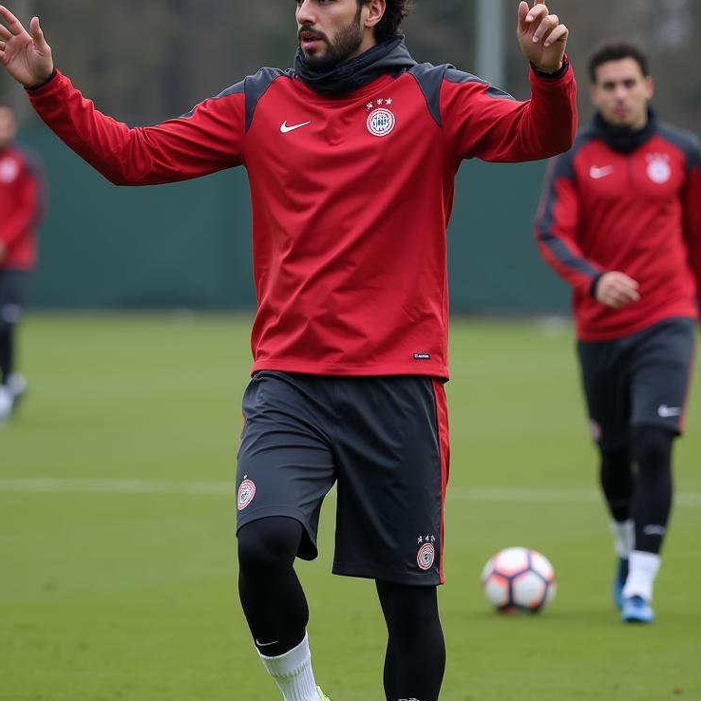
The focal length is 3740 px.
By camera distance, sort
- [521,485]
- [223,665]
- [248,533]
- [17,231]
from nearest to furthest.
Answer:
1. [248,533]
2. [223,665]
3. [521,485]
4. [17,231]

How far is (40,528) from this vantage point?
21.4 meters

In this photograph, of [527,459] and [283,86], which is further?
[527,459]

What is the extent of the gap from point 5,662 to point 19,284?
59.4 ft

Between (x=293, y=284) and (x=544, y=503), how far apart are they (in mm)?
13551

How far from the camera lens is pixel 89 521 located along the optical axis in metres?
21.9

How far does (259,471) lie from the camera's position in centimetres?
991

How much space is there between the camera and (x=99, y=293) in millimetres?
60121

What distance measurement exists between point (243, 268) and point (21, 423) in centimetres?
2725

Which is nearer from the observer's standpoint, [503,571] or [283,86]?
[283,86]

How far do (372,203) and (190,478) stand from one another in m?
15.8

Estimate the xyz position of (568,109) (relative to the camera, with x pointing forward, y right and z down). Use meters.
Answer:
(9.56, 0.56, -0.61)

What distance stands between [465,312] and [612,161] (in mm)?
41946

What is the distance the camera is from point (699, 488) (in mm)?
25127

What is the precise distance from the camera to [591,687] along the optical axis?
45.5 feet

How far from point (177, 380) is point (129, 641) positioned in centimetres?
2525

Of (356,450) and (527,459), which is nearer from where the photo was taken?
(356,450)

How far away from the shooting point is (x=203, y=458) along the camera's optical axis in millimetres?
27988

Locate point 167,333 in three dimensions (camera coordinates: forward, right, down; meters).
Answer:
(53.90, -2.63, -0.24)

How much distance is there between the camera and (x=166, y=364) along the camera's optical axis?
44.7 metres

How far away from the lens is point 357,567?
9885 mm

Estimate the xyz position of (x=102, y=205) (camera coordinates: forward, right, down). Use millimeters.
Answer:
(59075, -3920, -2286)

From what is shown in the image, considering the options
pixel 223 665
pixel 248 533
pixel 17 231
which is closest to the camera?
pixel 248 533
